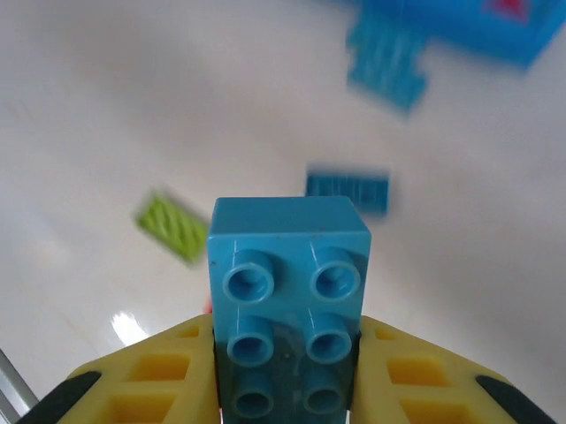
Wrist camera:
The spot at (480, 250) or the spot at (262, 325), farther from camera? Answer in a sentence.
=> Of the spot at (480, 250) and the spot at (262, 325), the one sitting further away is the spot at (480, 250).
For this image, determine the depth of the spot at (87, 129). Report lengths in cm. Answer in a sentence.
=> The spot at (87, 129) sits 33.4 cm from the camera.
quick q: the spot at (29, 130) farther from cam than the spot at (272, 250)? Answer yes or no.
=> Yes.
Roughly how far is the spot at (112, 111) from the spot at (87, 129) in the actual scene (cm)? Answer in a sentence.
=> The Euclidean distance from the spot at (112, 111) to the spot at (87, 129) measures 3.0 cm.
